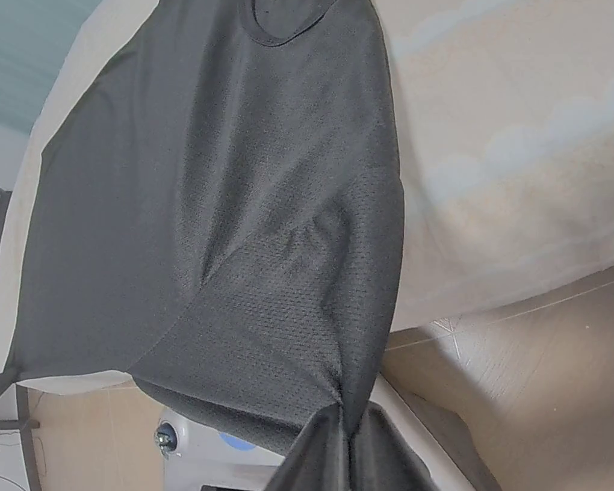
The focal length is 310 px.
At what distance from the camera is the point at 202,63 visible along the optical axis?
21.5 centimetres

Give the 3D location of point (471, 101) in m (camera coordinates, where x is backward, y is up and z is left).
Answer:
(-0.113, 0.061, -0.068)

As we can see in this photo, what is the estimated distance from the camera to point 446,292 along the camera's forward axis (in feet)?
0.563

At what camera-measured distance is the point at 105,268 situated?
0.857 ft

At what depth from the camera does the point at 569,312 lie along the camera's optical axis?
384mm

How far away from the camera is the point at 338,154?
0.143m

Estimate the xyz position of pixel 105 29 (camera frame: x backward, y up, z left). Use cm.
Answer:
(-60.7, 52.6, 51.1)

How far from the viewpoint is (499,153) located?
0.352 feet

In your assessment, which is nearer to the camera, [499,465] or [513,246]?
[513,246]

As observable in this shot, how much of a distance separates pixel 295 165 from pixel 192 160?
8.2 centimetres

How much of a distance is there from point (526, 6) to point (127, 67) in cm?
40.6

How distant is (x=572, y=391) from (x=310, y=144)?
0.531 m

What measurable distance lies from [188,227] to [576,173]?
21.0 cm

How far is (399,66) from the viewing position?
0.439 feet

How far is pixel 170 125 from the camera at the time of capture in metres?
0.236

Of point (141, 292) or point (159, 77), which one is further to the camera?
point (159, 77)

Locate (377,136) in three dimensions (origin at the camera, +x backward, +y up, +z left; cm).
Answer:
(-12.9, 4.8, -3.0)

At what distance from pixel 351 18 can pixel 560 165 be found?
0.135 meters

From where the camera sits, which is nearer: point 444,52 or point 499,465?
point 444,52

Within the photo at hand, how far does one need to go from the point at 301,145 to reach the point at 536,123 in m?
0.111

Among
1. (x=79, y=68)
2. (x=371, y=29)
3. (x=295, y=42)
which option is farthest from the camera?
(x=79, y=68)

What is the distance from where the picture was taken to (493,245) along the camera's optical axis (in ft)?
0.429

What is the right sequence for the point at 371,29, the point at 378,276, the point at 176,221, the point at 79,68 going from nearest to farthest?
the point at 378,276 → the point at 371,29 → the point at 176,221 → the point at 79,68
